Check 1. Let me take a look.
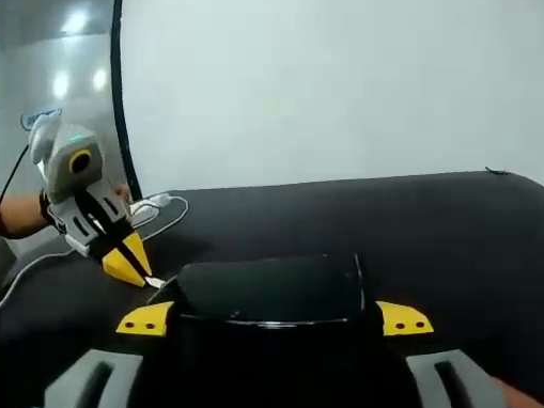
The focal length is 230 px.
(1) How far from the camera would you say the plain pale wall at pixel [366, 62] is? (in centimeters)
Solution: 33.7 cm.
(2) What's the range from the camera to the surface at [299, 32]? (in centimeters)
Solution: 37.8 cm.
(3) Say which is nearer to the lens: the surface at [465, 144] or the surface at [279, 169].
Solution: The surface at [465, 144].
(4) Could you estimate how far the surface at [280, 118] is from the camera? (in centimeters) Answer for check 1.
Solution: 48.5 cm.
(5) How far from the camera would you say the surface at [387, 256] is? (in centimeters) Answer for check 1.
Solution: 16.0 cm.
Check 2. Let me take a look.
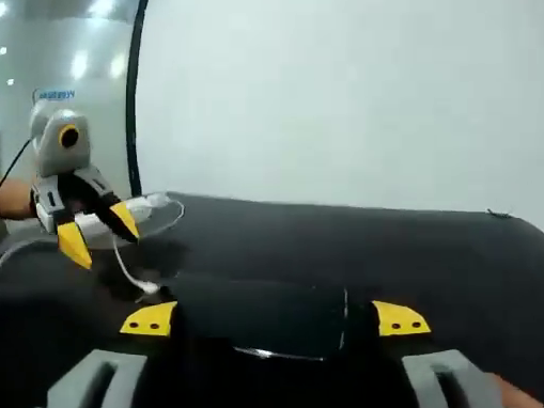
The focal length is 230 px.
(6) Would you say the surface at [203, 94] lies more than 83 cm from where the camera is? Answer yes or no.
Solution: No.
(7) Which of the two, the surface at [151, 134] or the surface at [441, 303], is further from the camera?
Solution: The surface at [151, 134].
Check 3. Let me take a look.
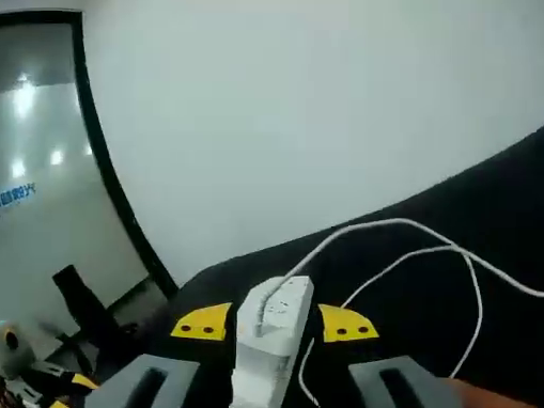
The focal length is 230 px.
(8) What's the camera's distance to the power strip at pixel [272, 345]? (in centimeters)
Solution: 19.8 cm.
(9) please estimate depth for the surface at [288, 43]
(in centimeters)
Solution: 40.1 cm.
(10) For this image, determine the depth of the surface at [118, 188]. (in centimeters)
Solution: 71.2 cm.
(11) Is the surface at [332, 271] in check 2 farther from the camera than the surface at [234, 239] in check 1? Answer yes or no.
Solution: No.
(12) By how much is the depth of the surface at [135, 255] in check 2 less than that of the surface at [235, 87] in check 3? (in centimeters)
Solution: 21.1 cm.
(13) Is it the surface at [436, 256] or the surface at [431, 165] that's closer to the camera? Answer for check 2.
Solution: The surface at [436, 256].
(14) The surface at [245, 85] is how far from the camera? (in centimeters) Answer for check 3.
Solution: 46.6 cm.
